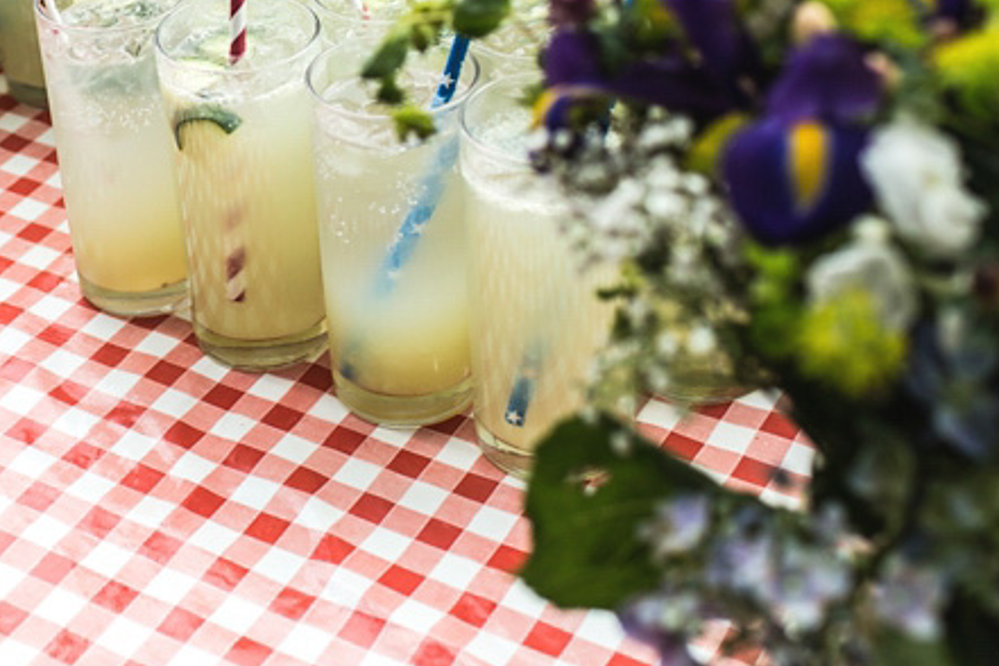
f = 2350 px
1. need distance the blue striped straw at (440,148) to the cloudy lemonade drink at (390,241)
About 1.6 inches
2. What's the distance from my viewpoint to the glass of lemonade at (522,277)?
About 31.1 inches
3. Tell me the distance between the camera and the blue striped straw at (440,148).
About 31.7 inches
